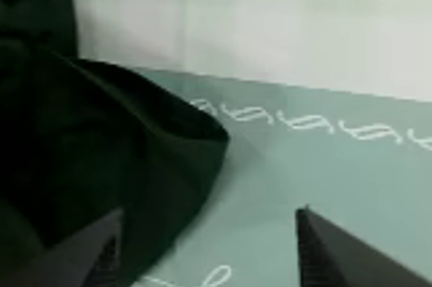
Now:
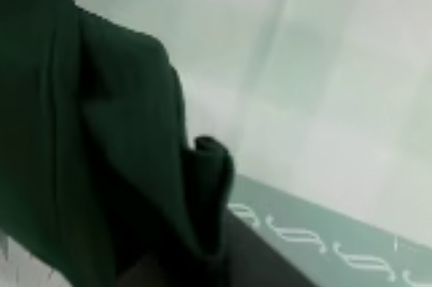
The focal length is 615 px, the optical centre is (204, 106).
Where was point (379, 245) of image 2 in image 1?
[311, 99]
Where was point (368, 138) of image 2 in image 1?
[278, 4]
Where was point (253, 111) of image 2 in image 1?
[186, 10]
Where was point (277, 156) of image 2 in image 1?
[212, 44]
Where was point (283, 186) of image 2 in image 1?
[223, 68]
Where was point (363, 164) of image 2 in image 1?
[279, 29]
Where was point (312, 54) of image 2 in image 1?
out of view
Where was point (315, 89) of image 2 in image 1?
out of view
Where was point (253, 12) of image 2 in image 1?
out of view
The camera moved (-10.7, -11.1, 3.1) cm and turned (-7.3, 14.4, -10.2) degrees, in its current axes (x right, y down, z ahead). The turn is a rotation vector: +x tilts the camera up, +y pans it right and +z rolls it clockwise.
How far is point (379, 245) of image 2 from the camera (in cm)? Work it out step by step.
Same point in image 1: (311, 99)
Lens distortion: small
Without the rotation = (311, 99) rotated by (7.3, -14.4, 10.2) degrees = (163, 26)
Parallax in y = 26 - 245 = -219 px
Pixels from centre = 26 - 106 = -80 px
Depth = (focal length · move down - pixels from centre · move ahead) / parallax = (615 · (-11.1) - (-80) · 3.1) / (-219) = (-6826.5 - (-248)) / (-219) = -6578.5 / (-219) = 30.0 cm
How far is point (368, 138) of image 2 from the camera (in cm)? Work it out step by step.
Same point in image 1: (278, 4)
Lens distortion: small
Without the rotation = (278, 4) rotated by (7.3, -14.4, 10.2) degrees = (148, -77)
Parallax in x = 148 - 368 = -220 px
Pixels from centre = 148 - 204 = -56 px
Depth = (focal length · move right - pixels from centre · move ahead) / parallax = (615 · (-10.7) - (-56) · 3.1) / (-220) = (-6580.5 - (-173.6)) / (-220) = -6406.9 / (-220) = 29.1 cm
